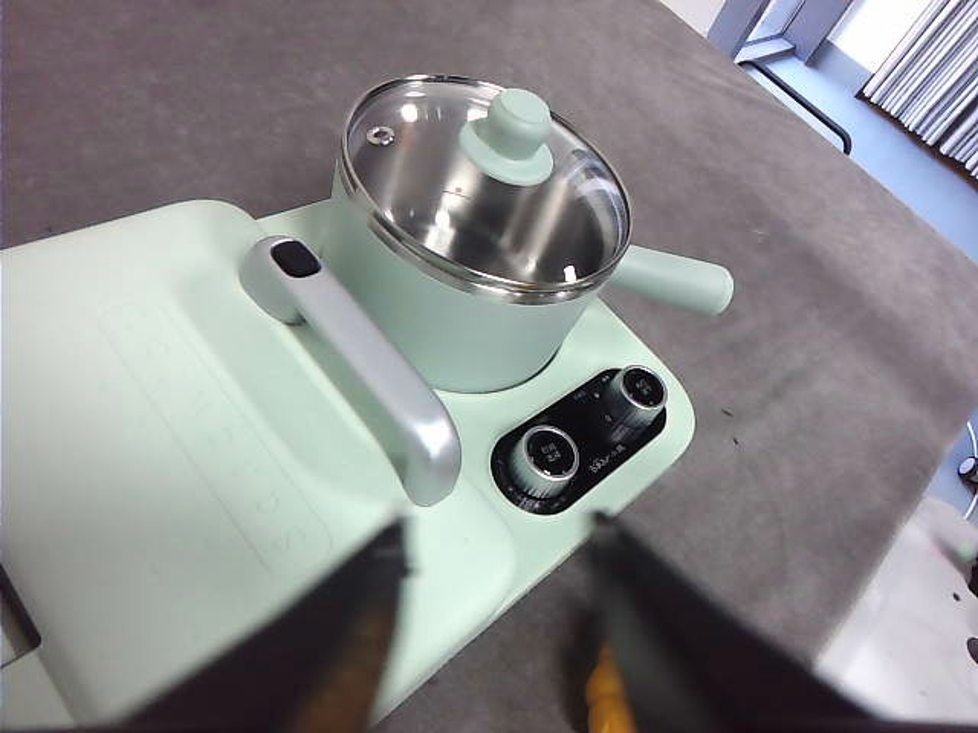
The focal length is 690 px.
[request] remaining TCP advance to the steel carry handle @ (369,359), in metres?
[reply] 0.169m
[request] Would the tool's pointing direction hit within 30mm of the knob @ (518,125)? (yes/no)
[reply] no
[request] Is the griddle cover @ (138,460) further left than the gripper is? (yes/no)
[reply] yes
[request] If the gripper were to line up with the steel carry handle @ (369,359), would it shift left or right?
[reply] left
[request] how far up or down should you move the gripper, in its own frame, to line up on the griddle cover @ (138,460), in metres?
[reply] down by 0.059m
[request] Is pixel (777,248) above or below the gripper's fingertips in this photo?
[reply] above
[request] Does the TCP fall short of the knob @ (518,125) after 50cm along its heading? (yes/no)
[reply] no
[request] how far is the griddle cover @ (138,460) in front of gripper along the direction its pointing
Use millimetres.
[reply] 137mm
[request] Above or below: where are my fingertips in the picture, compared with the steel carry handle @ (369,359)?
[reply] below
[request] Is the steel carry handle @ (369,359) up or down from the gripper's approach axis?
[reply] down
